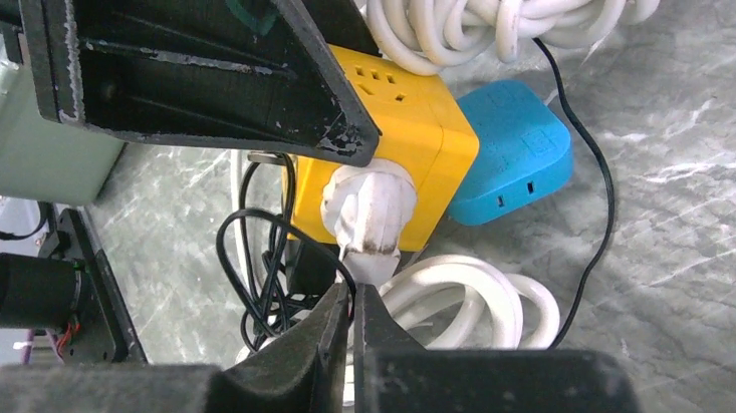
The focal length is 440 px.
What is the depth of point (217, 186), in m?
0.330
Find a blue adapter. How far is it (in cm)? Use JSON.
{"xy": [521, 169], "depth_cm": 16.7}
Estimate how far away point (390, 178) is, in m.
0.143
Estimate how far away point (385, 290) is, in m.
0.156
